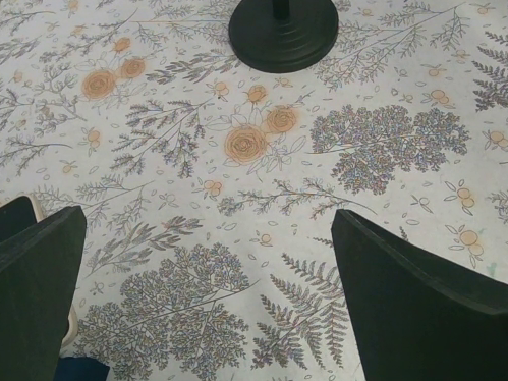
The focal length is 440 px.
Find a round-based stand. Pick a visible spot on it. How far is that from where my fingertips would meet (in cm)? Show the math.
Where the fingertips would meet: at (210, 216), depth: about 14.9 cm
Round-based stand: at (279, 45), depth: about 43.3 cm
Ahead = object depth - fingertip depth = 43.3 - 14.9 = 28.4 cm
Right of the fingertips: about 6.4 cm
Down from the fingertips: about -13.3 cm
Distance = sqrt(ahead^2 + right^2 + down^2) = sqrt(28.4^2 + 6.4^2 + (-13.3)^2) = 32.0 cm
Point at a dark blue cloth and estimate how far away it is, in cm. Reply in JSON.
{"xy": [80, 373], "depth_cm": 31.5}
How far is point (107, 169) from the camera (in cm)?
42.6
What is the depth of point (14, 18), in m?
0.553
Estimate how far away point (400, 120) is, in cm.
38.8
